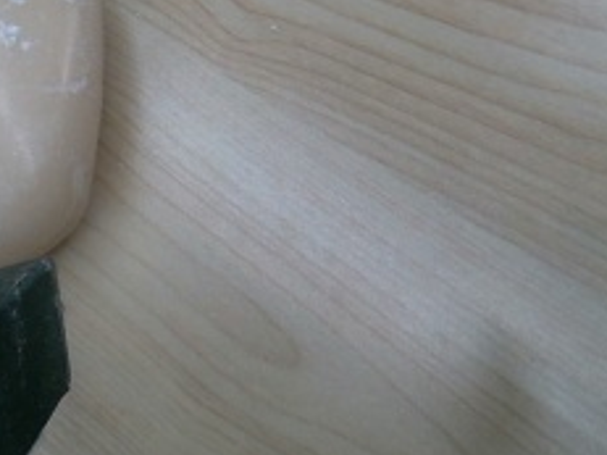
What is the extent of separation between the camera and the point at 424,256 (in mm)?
126

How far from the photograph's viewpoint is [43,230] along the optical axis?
0.114 metres

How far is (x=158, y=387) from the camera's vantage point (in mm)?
117

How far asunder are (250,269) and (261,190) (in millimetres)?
19

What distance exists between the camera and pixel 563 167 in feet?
0.435

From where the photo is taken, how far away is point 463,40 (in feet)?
0.473

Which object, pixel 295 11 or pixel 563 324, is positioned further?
pixel 295 11

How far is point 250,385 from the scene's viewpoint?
117 millimetres

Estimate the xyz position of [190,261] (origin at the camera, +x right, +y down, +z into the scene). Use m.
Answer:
(-0.025, 0.008, 0.126)

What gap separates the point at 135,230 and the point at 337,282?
0.154ft

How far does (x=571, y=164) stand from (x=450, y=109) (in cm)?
3.0

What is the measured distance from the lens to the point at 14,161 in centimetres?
11.0

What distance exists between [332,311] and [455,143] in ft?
0.162

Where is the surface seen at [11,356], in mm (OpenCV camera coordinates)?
(-38, 17, 74)

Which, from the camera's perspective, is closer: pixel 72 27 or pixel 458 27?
pixel 72 27

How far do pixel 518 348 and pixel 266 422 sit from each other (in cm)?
5.5

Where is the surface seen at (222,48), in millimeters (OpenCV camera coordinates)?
(-20, -45, 144)

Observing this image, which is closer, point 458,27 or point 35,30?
point 35,30

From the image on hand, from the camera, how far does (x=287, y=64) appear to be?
5.61 inches

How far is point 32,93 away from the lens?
113mm

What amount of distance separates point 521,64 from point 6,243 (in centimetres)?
12.4
